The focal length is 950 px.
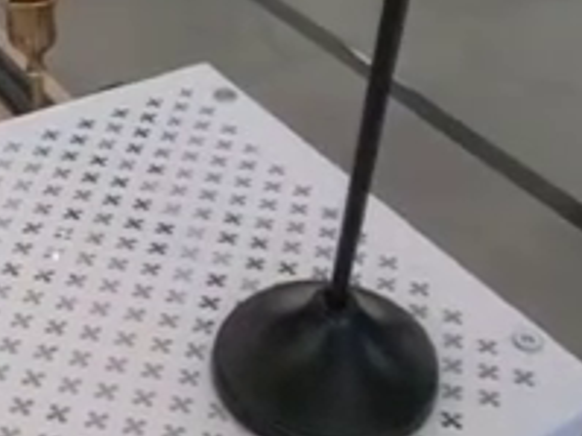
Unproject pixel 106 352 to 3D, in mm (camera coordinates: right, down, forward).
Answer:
(-57, 42, 288)

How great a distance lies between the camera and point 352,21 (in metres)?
2.79

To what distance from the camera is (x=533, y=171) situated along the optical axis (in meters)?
2.26

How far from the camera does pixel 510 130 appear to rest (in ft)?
7.86

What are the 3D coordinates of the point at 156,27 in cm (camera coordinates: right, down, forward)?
(-37.1, -51.2, 265.5)

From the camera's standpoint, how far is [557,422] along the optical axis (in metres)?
0.29

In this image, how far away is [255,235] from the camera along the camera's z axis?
1.122 ft

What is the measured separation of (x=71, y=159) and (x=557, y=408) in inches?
7.81

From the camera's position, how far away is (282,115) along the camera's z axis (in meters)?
2.35

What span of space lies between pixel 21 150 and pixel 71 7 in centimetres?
245.7

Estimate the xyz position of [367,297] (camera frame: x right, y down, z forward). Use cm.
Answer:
(2.3, 2.4, 29.1)

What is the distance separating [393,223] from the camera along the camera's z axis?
35.5cm

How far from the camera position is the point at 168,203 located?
35.1 cm

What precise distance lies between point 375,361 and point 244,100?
0.17 m

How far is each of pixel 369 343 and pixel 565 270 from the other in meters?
1.78

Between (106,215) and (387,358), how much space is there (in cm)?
12.2

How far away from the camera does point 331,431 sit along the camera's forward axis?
263mm

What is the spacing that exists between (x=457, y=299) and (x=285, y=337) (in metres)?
0.08
